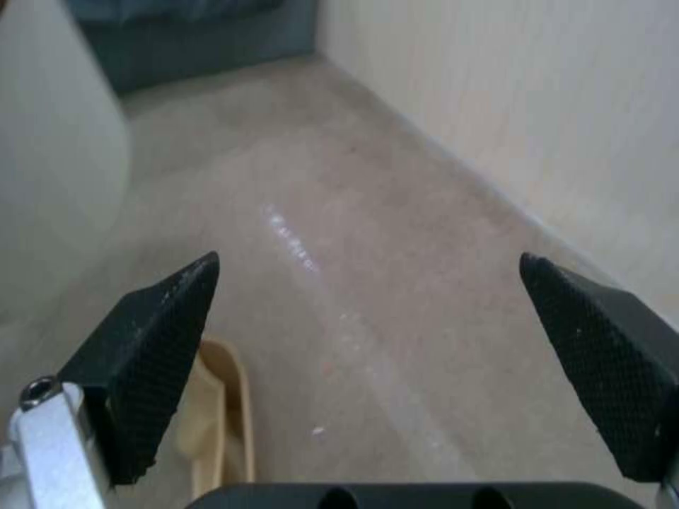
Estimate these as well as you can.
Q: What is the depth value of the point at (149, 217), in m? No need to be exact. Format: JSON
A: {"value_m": 0.55}
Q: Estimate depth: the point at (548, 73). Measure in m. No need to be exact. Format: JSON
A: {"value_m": 0.52}
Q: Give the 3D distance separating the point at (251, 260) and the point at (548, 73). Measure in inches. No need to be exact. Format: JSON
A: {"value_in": 20}
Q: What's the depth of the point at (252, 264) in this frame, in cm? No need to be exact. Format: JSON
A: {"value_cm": 52}
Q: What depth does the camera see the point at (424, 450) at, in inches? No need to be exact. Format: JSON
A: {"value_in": 15}
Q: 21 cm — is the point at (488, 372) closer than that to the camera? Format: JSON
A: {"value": false}
